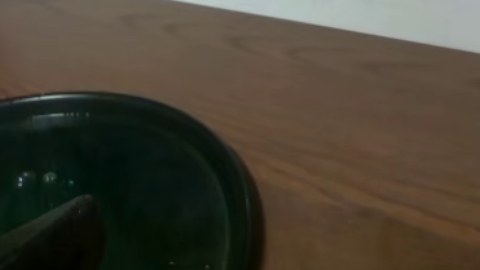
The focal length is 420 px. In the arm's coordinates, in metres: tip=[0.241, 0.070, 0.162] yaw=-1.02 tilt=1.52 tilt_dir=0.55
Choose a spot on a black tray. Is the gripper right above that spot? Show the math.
Black tray: pixel (216, 171)
Spot straight below the gripper: below the image
Offset right in the image ≈ -0.070 m
Offset up in the image ≈ 0.201 m
Image right, in the arm's axes = (cos(yaw), sin(yaw)) = (cos(-1.02), sin(-1.02)) = (0.523, -0.852)
Image up, in the arm's axes = (-sin(yaw), cos(yaw)) = (0.852, 0.523)
Move = offset right × image right + offset up × image up = -0.070 × (0.523, -0.852) + 0.201 × (0.852, 0.523) = (0.135, 0.165) m
Target = tip + move = (0.241, 0.070) + (0.135, 0.165) = (0.376, 0.235) m
Distance to move = √(0.135² + 0.165²) = 0.213 m
Lined up (within 0.02 m)? 0.213 ≥ 0.02, so no
